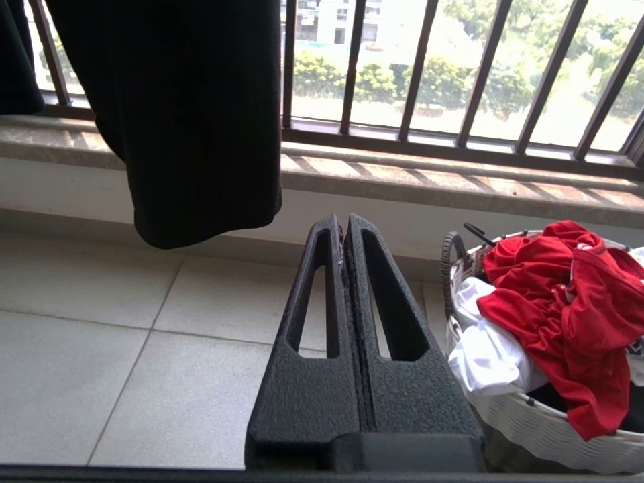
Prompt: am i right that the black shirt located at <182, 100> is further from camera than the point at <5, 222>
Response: nope

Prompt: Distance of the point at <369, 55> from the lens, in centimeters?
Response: 88.4 cm, roughly.

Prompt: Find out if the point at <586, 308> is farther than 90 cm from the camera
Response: nope

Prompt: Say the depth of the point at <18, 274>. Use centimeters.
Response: Looks like 98.0 cm.

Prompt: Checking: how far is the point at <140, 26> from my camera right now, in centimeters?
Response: About 26.7 cm.

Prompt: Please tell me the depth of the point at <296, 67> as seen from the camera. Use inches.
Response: Maybe 35.8 in.

